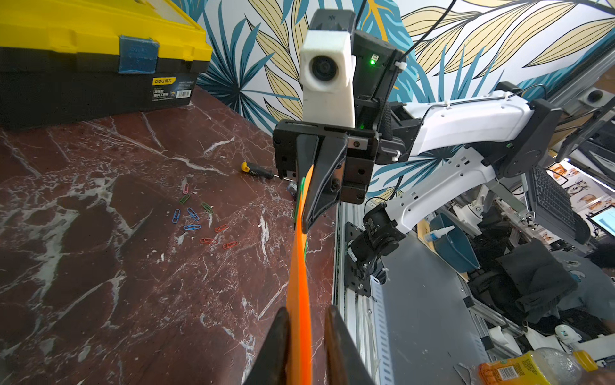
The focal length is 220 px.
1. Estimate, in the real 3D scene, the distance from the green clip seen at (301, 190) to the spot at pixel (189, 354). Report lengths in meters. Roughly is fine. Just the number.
0.26
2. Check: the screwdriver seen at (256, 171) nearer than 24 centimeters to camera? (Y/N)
N
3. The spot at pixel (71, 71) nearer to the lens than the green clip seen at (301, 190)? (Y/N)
N
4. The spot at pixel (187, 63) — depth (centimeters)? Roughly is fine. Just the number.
48
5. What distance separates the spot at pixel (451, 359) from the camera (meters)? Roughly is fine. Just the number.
0.52
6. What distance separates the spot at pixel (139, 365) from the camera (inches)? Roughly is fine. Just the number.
10
